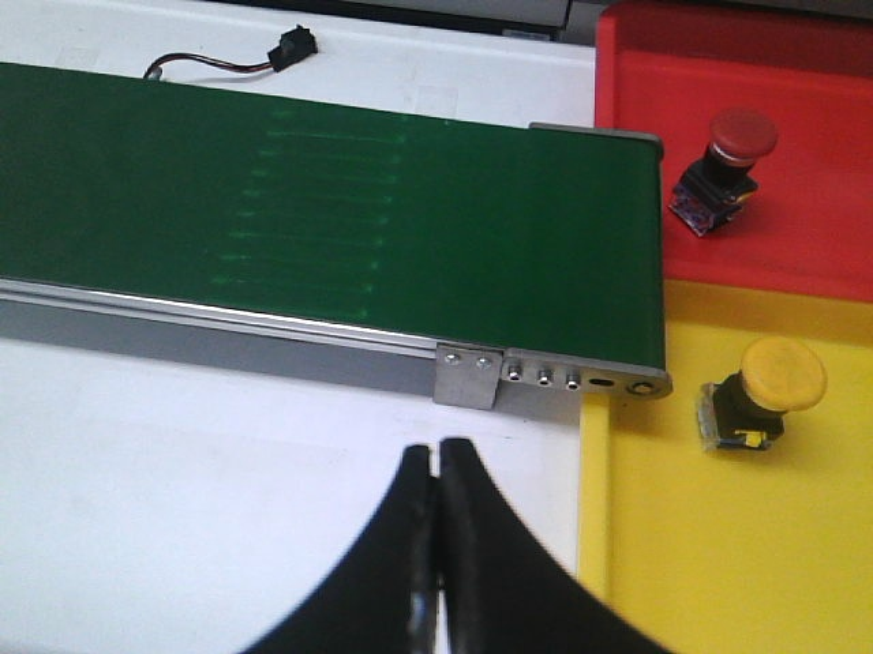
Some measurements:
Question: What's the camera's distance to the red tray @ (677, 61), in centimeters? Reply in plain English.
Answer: Seen from the camera, the red tray @ (677, 61) lies at a depth of 53.2 cm.

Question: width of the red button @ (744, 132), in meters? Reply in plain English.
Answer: The red button @ (744, 132) has a width of 0.036 m.

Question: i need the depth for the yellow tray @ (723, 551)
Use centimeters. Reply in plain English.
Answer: From where the picture was taken, the yellow tray @ (723, 551) is about 33.8 cm away.

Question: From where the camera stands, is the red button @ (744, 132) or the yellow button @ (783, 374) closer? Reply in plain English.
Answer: Of the yellow button @ (783, 374) and the red button @ (744, 132), the one nearer the lens is the yellow button.

